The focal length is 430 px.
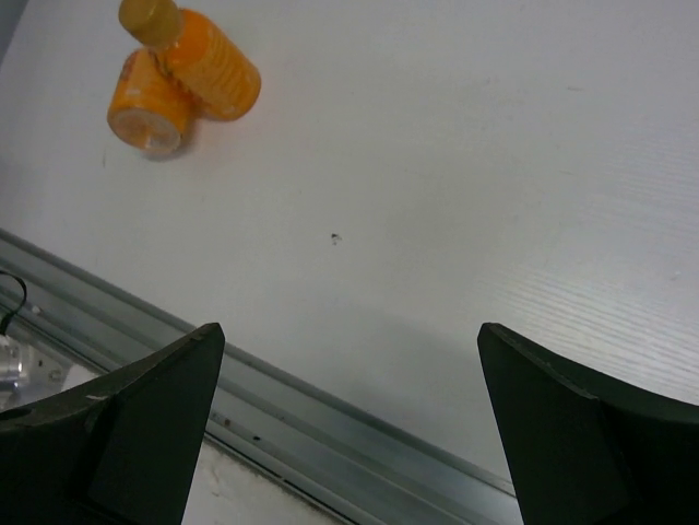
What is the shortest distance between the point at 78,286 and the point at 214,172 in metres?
0.20

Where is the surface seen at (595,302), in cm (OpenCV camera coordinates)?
(15.5, 2.4, 27.5)

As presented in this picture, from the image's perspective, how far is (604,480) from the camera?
74mm

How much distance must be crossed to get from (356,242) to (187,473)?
24.2 cm

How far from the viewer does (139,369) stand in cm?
10.2

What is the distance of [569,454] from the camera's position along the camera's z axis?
0.284ft

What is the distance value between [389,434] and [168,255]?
262 mm

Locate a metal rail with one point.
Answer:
(360, 427)

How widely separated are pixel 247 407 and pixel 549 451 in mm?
299

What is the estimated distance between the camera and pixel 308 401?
0.33 metres

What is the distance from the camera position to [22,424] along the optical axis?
0.07 metres

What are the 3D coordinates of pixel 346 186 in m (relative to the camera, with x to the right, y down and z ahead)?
(-0.007, -0.065, 0.354)

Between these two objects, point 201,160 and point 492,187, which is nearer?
point 492,187

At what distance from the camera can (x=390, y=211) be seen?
33.7cm

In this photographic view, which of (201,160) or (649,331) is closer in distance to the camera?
(649,331)

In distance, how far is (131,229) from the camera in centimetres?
43.3

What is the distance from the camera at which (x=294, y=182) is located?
0.37m

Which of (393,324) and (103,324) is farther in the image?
(103,324)
